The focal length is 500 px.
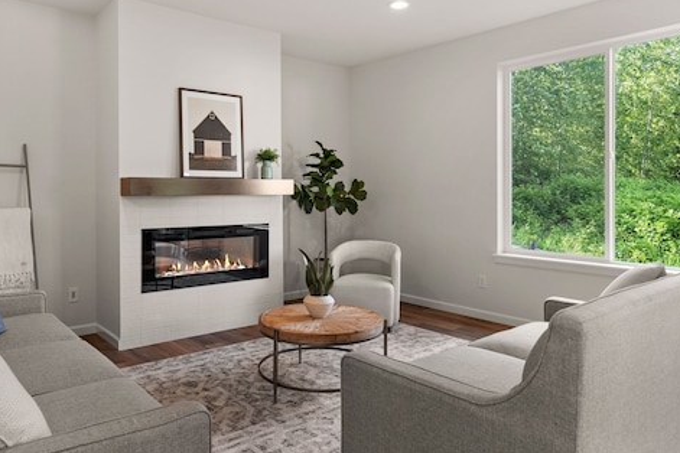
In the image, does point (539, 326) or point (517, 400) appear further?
point (539, 326)

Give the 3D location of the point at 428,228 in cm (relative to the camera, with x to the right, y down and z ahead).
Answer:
(90, 1, 527)

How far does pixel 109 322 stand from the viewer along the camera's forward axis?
3.88 m

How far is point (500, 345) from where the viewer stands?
8.31 feet

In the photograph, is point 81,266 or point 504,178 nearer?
point 81,266

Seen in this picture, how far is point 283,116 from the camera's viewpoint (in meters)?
5.36

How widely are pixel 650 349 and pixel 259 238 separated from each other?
3446mm

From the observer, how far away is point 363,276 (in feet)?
15.1

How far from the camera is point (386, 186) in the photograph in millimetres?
5653

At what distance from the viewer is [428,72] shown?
515 centimetres

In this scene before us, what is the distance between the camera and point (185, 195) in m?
3.86

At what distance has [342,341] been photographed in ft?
8.93

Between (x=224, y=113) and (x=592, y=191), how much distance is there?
3118 mm

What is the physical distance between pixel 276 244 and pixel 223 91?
148 cm

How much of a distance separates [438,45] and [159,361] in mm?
3916

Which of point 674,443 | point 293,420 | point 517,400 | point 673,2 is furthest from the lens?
point 673,2

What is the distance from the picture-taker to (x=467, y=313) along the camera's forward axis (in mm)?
4977

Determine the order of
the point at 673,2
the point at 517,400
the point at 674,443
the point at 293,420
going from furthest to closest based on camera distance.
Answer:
the point at 673,2
the point at 293,420
the point at 674,443
the point at 517,400

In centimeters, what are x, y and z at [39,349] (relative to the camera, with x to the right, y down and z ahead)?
(-136, 56, 219)

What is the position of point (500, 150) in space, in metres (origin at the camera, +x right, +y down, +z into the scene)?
(1.45, -0.70, 4.68)

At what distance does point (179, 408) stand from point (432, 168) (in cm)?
418

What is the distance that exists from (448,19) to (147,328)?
11.8 feet

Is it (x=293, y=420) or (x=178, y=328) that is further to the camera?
(x=178, y=328)
